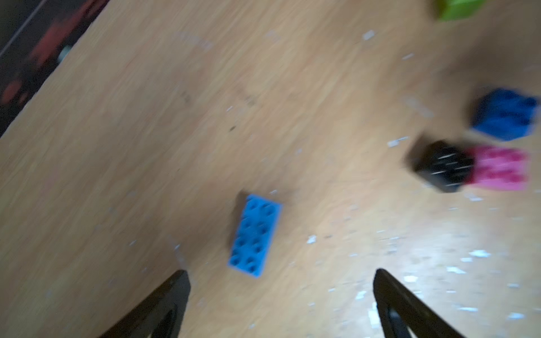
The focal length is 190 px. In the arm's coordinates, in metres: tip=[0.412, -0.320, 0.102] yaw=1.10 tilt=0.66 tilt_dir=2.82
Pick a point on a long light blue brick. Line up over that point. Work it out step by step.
Long light blue brick: at (255, 235)
Where the gripper would land: (287, 244)
Error right in the picture ≈ -0.027 m
Error up in the picture ≈ 0.010 m
Picture right, in the arm's axes = (cos(yaw), sin(yaw)) = (cos(1.10), sin(1.10)) = (0.454, 0.891)
Picture up, in the arm's axes = (-sin(yaw), cos(yaw)) = (-0.891, 0.454)
Move = error right × picture right + error up × picture up = -0.027 × (0.454, 0.891) + 0.010 × (-0.891, 0.454) = (-0.021, -0.020) m
Goal = tip + move = (0.412, -0.320) + (-0.021, -0.020) = (0.391, -0.340) m
Distance to move = √((-0.021)² + (-0.020)²) = 0.029 m
Lined up to begin with (within 0.02 m)? 0.029 ≥ 0.02, so no
